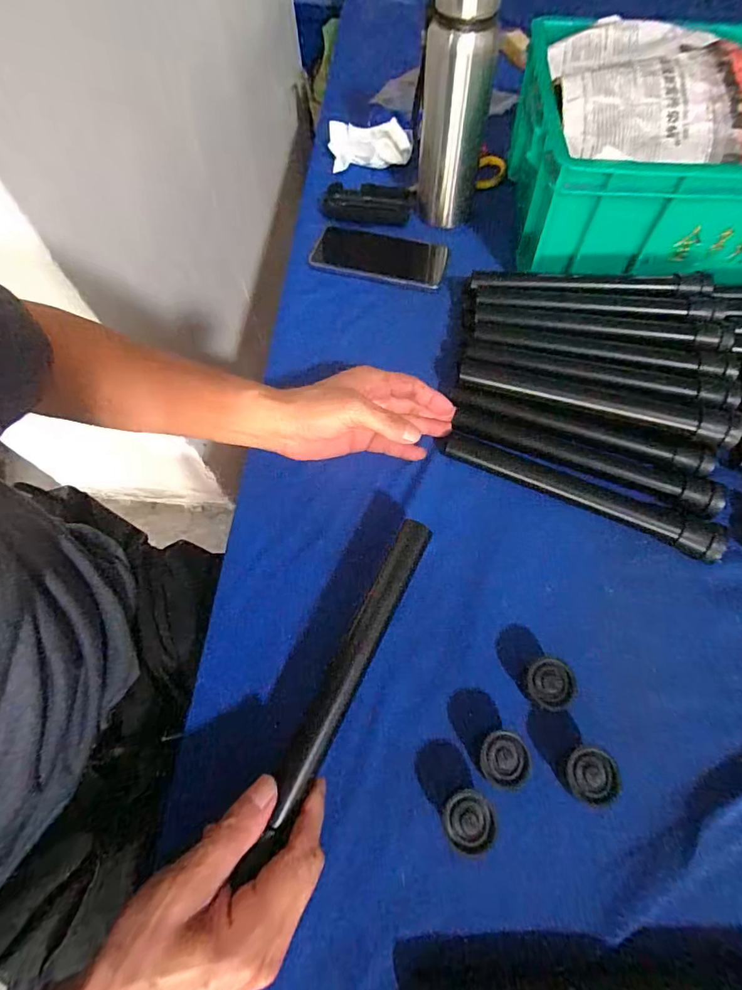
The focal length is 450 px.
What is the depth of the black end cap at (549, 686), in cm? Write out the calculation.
Endpoints: (550, 656), (550, 711)
Physical size: about 4.0 cm
Apparent size = 711 - 656 = 55 px
Distance = focal length * physical size / apparent size = 450 * 4.0 / 55 = 32.7 cm
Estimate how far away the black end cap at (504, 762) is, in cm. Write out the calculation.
Endpoints: (504, 730), (504, 787)
Physical size: about 4.0 cm
Apparent size = 787 - 730 = 57 px
Distance = focal length * physical size / apparent size = 450 * 4.0 / 57 = 31.6 cm
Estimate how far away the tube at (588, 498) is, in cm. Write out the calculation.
Endpoints: (449, 436), (726, 550)
Physical size: about 27.2 cm
Apparent size = sqrt((726 - 449)^2 + (550 - 436)^2) = 300 px
Distance = focal length * physical size / apparent size = 450 * 27.2 / 300 = 40.8 cm
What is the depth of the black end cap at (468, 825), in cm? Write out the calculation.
Endpoints: (469, 789), (469, 854)
Physical size: about 4.3 cm
Apparent size = 854 - 789 = 65 px
Distance = focal length * physical size / apparent size = 450 * 4.3 / 65 = 29.8 cm
